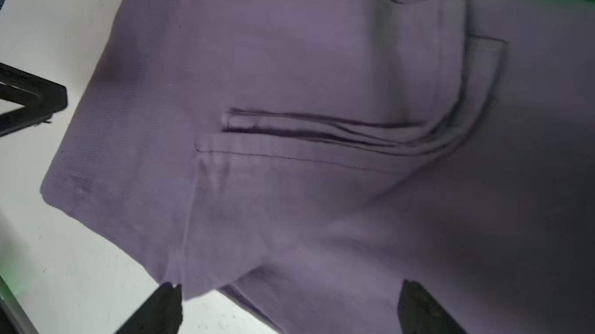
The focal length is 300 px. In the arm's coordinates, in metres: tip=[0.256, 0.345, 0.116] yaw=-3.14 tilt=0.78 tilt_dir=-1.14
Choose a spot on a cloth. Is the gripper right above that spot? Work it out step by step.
Cloth: pixel (334, 131)
Going straight down, the gripper lands at: (349, 254)
Error right in the picture ≈ -0.007 m
Error up in the picture ≈ 0.072 m
Picture right, in the arm's axes = (cos(yaw), sin(yaw)) = (cos(-3.14), sin(-3.14)) = (-1.000, -0.002)
Picture up, in the arm's axes = (-sin(yaw), cos(yaw)) = (0.002, -1.000)
Move = error right × picture right + error up × picture up = -0.007 × (-1.000, -0.002) + 0.072 × (0.002, -1.000) = (0.007, -0.072) m
Target = tip + move = (0.256, 0.345) + (0.007, -0.072) = (0.263, 0.273) m
Distance to move = √(0.007² + (-0.072)²) = 0.072 m
Lined up (within 0.02 m)? 0.072 ≥ 0.02, so no
